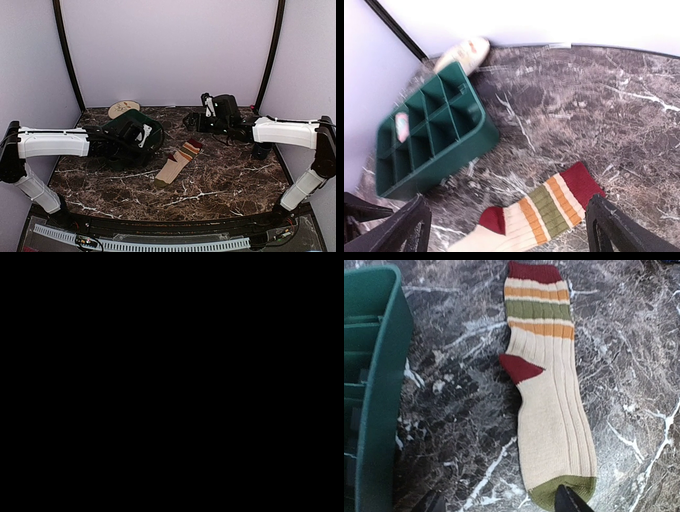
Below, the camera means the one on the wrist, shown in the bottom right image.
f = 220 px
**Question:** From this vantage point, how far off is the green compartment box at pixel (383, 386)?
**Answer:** Estimated at 16.8 cm.

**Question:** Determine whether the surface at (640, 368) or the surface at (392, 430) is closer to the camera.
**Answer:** That would be the surface at (392, 430).

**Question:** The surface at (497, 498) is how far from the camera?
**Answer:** Somewhere near 20.6 cm.

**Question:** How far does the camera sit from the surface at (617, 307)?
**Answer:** Roughly 28.7 cm from the viewpoint.

